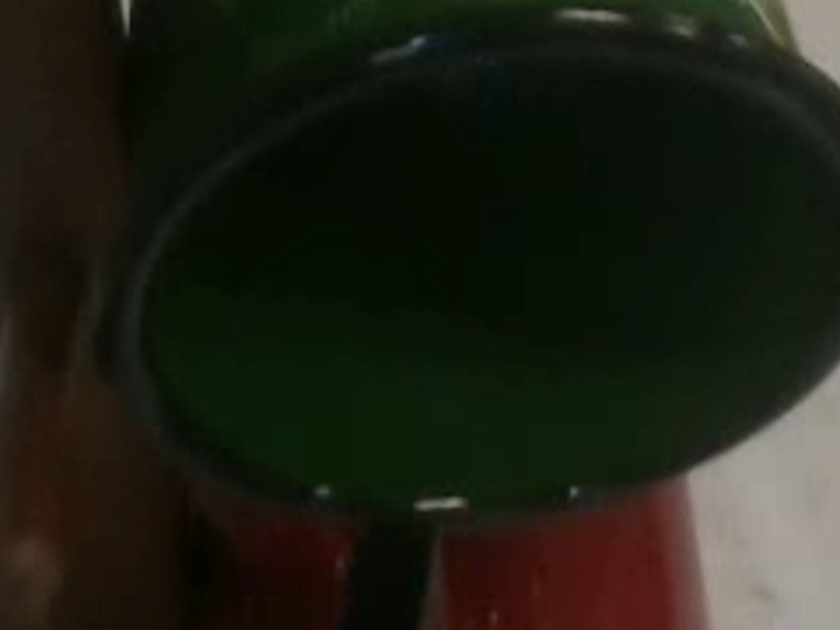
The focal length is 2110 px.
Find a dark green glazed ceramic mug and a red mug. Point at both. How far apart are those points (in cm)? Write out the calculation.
Dark green glazed ceramic mug: at (512, 218), depth ≈ 29.5 cm
Red mug: at (544, 614), depth ≈ 32.1 cm
Difference across the image ≈ 6.1 cm
Depth difference = 32.1 - 29.5 = 2.6 cm
Total distance = √(difference across the image² + depth difference²) = √(6.1² + 2.6²) = 6.6 cm
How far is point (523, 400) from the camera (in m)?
0.281
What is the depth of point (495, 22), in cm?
21.2
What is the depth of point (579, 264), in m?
0.289
